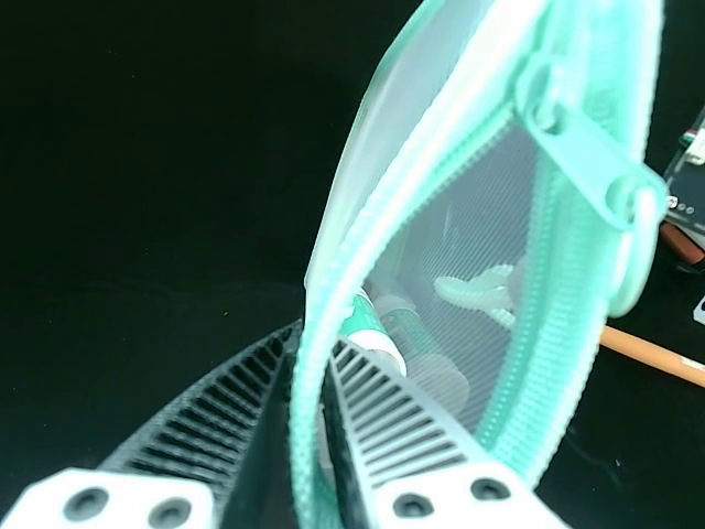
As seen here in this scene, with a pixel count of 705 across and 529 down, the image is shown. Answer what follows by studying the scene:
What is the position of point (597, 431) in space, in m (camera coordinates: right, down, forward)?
(0.130, 0.087, 0.254)

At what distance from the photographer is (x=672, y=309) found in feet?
0.832

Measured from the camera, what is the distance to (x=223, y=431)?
95 mm

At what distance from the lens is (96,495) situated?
77mm

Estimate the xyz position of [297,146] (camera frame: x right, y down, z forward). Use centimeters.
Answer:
(-2.3, -6.0, 26.5)

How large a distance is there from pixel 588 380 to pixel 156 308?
22.7cm

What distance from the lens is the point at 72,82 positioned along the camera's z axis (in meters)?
0.271

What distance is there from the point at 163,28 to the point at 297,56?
74mm

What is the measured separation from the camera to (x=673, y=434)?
9.93 inches

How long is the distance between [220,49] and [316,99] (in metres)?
0.058

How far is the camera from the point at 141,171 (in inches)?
10.59

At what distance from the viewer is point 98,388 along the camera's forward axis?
10.56 inches

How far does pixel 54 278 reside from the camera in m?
0.270

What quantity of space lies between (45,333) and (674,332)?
32.7cm
